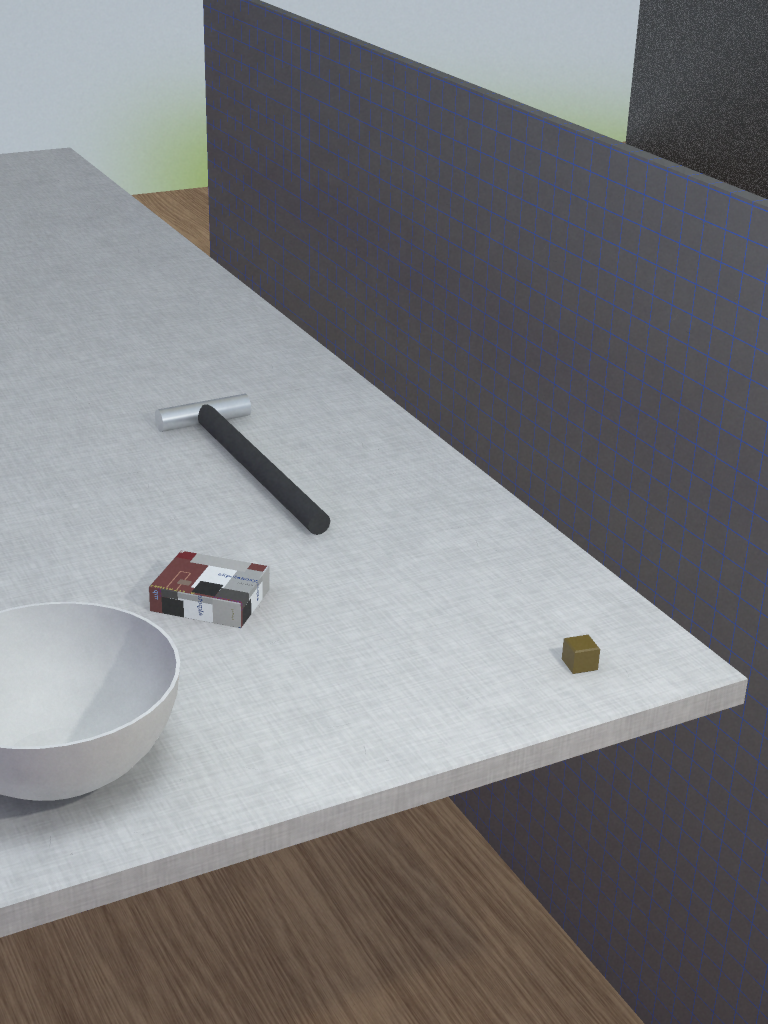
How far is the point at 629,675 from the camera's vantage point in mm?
1298

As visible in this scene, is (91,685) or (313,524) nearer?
(91,685)

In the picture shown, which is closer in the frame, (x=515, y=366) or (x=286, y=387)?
(x=286, y=387)

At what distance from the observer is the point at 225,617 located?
1347 mm

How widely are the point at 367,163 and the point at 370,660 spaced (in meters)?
1.274

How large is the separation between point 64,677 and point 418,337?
1.233 meters

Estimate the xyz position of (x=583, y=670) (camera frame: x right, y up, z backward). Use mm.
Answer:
(174, -138, -1297)

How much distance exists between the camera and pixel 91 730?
1198mm

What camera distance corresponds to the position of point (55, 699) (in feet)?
3.985

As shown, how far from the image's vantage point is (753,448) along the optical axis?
167.0 centimetres

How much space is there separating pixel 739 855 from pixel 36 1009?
101.8cm

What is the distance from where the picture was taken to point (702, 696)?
1283 millimetres

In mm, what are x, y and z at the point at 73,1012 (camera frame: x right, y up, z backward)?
(-443, -713, -2118)

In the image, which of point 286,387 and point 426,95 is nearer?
point 286,387

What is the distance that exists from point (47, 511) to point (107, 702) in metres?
0.383

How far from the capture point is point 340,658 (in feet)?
4.294

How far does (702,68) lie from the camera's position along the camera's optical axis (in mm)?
6119
